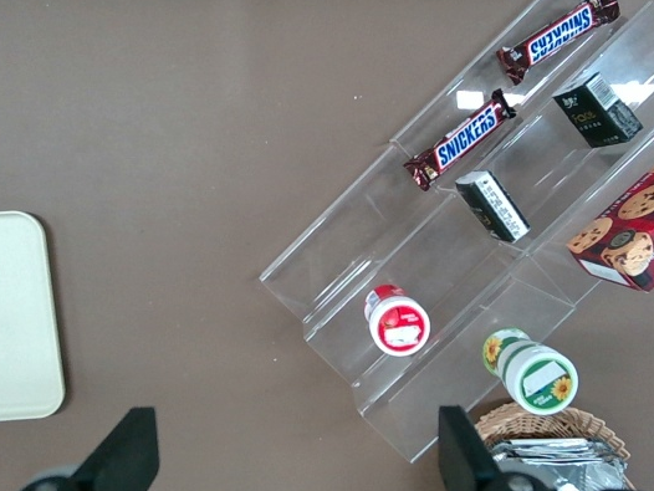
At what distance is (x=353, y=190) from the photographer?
58.9 cm

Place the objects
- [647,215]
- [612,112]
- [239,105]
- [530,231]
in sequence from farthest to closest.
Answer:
[239,105] → [530,231] → [612,112] → [647,215]

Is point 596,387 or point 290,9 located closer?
point 290,9

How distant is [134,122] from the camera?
0.575 metres

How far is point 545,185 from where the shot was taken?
59.1 centimetres

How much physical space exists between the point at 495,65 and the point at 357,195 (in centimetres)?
21.9

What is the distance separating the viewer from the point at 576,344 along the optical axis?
618 millimetres

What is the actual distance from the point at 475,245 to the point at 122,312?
0.437 metres

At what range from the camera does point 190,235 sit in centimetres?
59.3

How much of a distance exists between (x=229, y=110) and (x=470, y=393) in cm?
42.1

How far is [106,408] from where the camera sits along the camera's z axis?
625 millimetres

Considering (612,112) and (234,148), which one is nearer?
(612,112)

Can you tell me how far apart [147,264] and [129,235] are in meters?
0.039

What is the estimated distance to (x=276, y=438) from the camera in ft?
2.066

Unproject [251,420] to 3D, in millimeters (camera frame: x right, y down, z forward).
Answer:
(-95, 221, 626)

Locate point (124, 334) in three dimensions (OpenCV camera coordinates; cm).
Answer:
(-24.6, 10.9, 60.8)

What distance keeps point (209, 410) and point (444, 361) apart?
0.983 feet

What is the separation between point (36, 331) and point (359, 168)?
0.434 m

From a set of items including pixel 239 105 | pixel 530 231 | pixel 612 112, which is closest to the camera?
pixel 612 112

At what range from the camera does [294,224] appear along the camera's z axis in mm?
597

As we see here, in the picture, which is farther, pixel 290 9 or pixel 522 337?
pixel 290 9

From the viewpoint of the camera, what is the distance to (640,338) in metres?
0.618

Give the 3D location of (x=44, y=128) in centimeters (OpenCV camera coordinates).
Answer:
(-32.5, -13.4, 57.3)
